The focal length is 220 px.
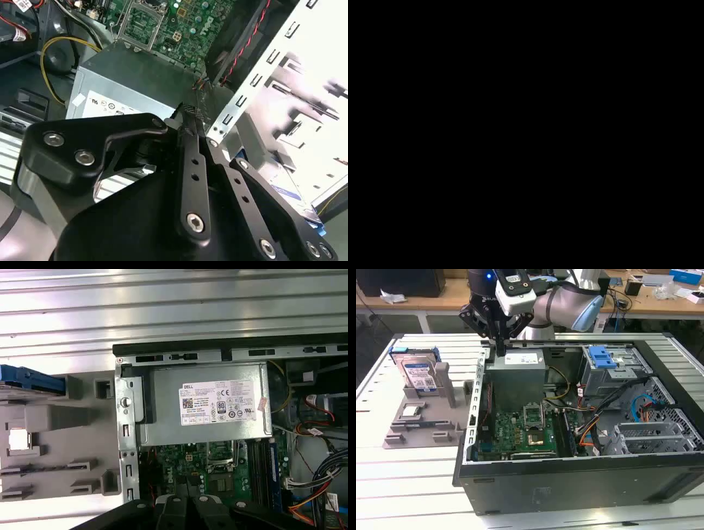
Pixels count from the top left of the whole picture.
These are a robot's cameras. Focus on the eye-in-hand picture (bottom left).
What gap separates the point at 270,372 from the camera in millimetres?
374

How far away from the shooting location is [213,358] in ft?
0.70

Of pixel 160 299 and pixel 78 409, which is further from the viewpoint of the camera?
pixel 160 299

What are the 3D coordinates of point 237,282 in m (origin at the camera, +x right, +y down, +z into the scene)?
(0.118, -0.219, 0.389)

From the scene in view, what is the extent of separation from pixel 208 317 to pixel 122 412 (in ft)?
0.88

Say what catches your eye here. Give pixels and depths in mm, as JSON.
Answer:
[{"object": "disk", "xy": [30, 374], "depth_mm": 250}]

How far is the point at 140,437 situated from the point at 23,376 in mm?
148

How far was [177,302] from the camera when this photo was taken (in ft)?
1.26

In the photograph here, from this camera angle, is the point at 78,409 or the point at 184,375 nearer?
the point at 184,375

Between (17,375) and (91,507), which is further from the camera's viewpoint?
(91,507)

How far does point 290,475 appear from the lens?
1.200 ft

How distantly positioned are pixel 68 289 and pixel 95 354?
12.7cm

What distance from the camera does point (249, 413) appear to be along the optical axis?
0.725 feet

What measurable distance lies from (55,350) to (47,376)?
4.27 inches

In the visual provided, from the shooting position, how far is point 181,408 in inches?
8.64

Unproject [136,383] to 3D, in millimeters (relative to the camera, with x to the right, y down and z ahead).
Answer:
(-35, -18, 207)

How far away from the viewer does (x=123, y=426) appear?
204mm

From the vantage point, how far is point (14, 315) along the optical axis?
378 millimetres
